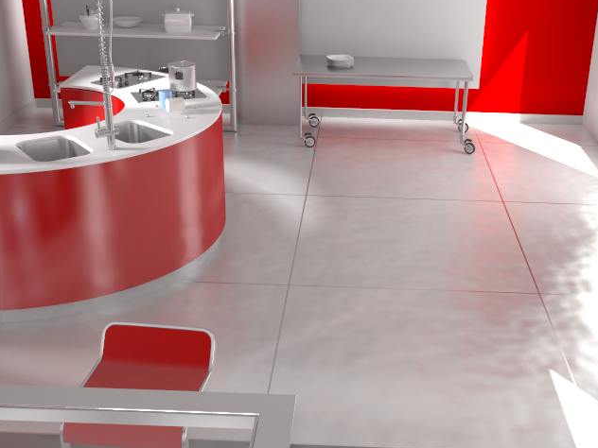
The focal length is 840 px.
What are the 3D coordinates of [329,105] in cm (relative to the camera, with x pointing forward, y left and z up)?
(839, -31, 118)

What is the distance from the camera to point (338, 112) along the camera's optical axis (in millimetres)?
8395

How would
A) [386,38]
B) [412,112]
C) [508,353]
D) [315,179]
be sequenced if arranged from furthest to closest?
[412,112]
[386,38]
[315,179]
[508,353]

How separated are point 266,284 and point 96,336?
3.49ft

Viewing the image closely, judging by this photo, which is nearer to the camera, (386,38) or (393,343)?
(393,343)

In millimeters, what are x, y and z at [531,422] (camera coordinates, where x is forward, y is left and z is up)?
(3775, -1063, -912)

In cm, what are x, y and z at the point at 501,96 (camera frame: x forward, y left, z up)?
(821, -201, 126)

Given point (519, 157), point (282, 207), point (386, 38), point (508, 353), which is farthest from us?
point (386, 38)

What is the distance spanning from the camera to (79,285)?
4.63 m

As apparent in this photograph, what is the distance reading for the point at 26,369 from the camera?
4.21 m

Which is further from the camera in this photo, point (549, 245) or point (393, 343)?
point (549, 245)

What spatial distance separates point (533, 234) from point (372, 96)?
3.04 metres

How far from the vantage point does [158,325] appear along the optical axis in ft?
9.54

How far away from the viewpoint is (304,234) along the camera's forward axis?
5729 mm

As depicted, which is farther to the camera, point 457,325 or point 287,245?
point 287,245

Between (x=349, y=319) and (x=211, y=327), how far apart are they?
759 mm

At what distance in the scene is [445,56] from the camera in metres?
7.81

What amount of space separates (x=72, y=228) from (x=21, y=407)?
2.36 m

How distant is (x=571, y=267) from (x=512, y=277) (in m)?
0.44

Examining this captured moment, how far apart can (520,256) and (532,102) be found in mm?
3254

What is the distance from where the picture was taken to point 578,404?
390 centimetres

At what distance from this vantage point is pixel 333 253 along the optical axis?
5.45 meters

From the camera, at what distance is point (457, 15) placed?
7.65 metres
